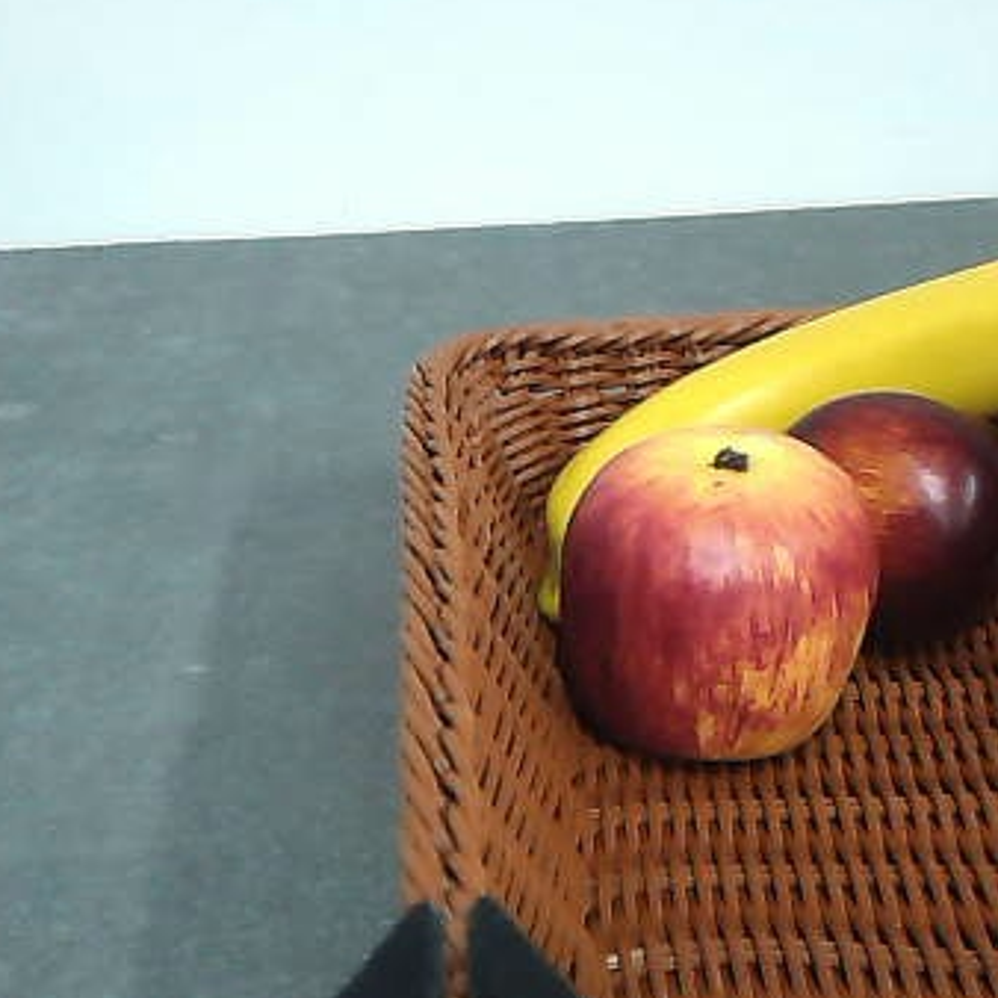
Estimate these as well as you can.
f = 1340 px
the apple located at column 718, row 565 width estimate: 6.7cm
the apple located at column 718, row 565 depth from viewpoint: 27.5cm
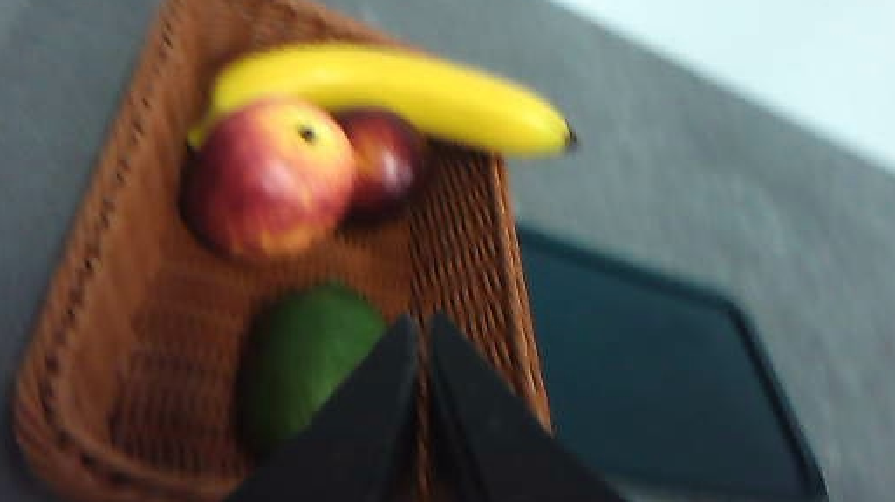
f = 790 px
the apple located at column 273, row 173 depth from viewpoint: 32.6cm
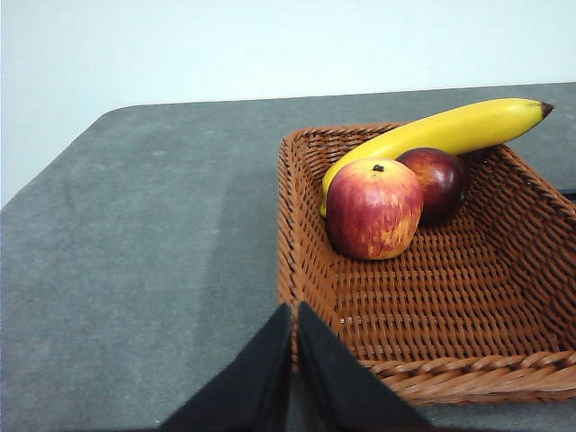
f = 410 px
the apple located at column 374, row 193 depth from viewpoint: 27.6cm
